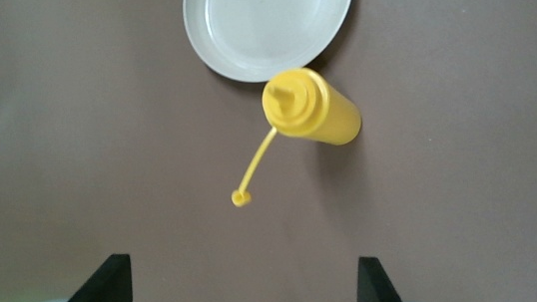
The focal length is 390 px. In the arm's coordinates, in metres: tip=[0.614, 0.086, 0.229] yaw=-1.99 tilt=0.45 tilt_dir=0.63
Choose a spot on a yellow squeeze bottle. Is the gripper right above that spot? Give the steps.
Yellow squeeze bottle: at (303, 108)
Spot straight below the gripper: (353, 206)
Gap right in the picture ~ -0.001 m
Gap up in the picture ~ 0.078 m
Picture right, in the arm's axes = (cos(yaw), sin(yaw)) = (cos(-1.99), sin(-1.99)) = (-0.407, -0.913)
Picture up, in the arm's axes = (-sin(yaw), cos(yaw)) = (0.913, -0.407)
Move = gap right * picture right + gap up * picture up = -0.001 * (-0.407, -0.913) + 0.078 * (0.913, -0.407) = (0.072, -0.031) m
Target = tip + move = (0.614, 0.086) + (0.072, -0.031) = (0.686, 0.055) m
Length of the move = sqrt(0.072**2 + (-0.031)**2) = 0.078 m
Lined up (within 0.02 m)? 0.078 >= 0.02, so no
